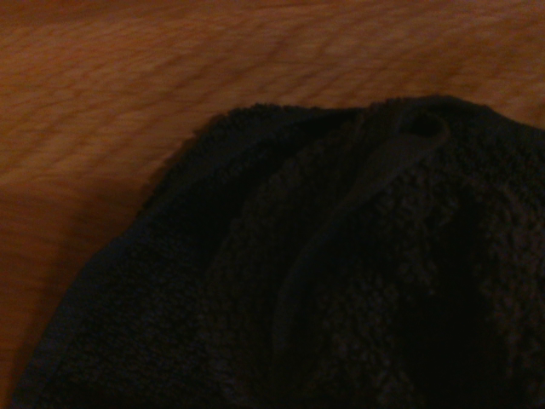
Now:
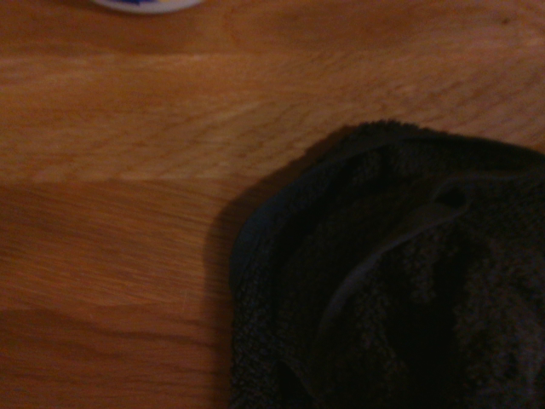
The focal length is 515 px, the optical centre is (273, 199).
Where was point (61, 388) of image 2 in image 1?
out of view
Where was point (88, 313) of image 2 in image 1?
out of view
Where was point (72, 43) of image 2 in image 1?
out of view
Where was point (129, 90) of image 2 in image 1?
out of view
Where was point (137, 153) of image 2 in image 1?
out of view
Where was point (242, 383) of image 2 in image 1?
out of view
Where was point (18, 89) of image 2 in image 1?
out of view
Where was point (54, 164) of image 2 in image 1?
out of view
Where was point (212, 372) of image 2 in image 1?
out of view
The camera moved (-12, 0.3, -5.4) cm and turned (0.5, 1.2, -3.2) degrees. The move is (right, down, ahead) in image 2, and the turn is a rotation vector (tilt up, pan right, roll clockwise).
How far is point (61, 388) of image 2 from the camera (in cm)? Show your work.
Same point in image 1: out of view, so can't triangulate
Depth ~ 21.5 cm
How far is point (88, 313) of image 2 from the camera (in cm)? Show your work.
Same point in image 1: out of view, so can't triangulate
Depth ~ 21.7 cm
